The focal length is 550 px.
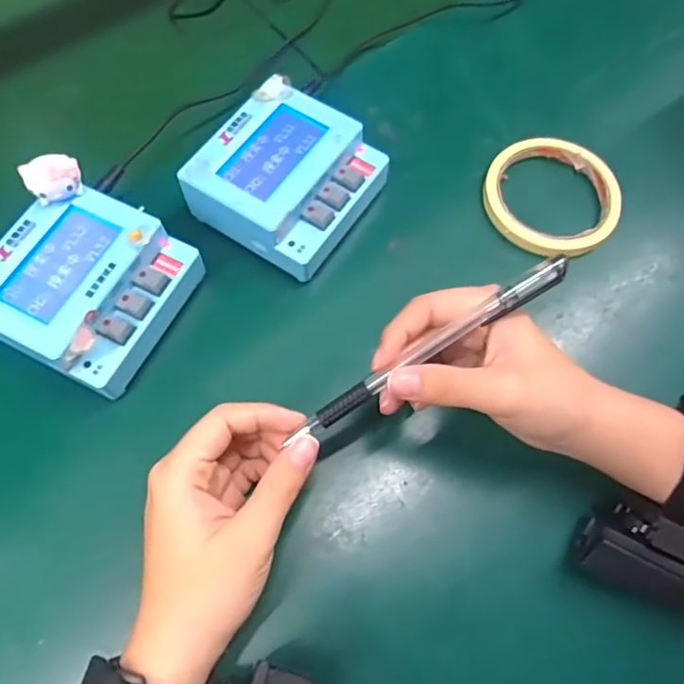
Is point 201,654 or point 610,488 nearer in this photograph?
point 201,654

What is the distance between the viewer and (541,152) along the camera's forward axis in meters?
0.408

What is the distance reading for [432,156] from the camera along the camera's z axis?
1.328ft

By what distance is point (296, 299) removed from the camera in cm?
36.8

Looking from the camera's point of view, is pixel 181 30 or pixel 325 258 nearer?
pixel 325 258

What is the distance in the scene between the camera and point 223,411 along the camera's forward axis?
26.7cm

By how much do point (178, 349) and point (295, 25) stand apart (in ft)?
1.032

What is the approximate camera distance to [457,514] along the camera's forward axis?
1.037ft

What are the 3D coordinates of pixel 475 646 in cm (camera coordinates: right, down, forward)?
(7.1, 16.2, 29.5)

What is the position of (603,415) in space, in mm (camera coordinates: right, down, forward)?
(124, 35, 264)

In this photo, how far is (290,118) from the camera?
0.364 metres

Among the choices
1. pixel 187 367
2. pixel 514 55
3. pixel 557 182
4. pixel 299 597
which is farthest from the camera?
pixel 514 55

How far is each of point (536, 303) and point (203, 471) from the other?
24.0 centimetres

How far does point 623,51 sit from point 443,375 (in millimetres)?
371

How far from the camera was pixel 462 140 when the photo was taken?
1.357 feet

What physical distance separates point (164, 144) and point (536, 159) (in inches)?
10.92

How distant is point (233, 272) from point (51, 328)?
0.113m

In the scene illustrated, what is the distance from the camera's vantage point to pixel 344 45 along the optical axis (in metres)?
0.466

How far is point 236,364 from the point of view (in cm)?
35.9

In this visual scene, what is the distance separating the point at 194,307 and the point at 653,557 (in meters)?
0.288

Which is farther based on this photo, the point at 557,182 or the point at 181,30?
the point at 181,30

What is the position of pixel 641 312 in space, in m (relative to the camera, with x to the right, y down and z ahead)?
(0.200, -0.020, 0.371)

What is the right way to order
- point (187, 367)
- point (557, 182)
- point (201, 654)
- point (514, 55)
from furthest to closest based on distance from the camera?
1. point (514, 55)
2. point (557, 182)
3. point (187, 367)
4. point (201, 654)
